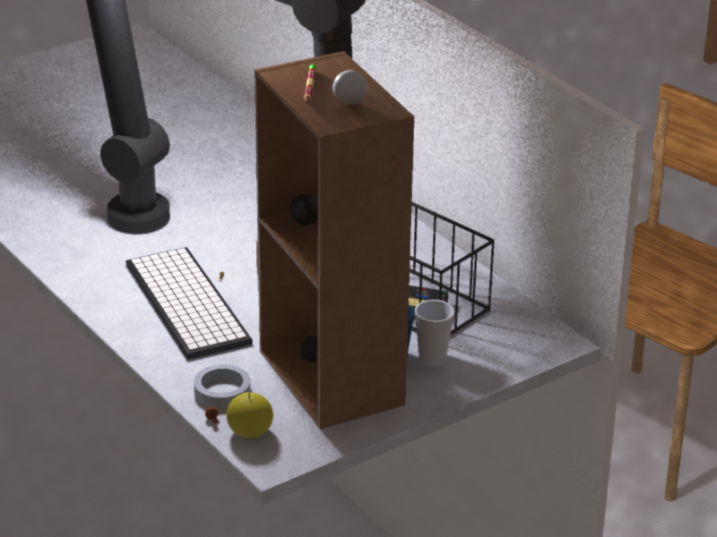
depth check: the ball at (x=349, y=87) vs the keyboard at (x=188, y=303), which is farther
The keyboard is the farther one.
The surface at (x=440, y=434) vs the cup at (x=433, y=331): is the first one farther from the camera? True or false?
True
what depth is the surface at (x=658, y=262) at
Roughly 4.8 meters.
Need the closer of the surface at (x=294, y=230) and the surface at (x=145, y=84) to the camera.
The surface at (x=294, y=230) is the nearer one.
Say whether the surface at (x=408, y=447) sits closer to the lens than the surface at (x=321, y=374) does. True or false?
False
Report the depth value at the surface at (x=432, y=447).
Looks like 4.3 meters.
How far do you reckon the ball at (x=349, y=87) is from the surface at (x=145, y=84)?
About 1.5 meters, straight-line.
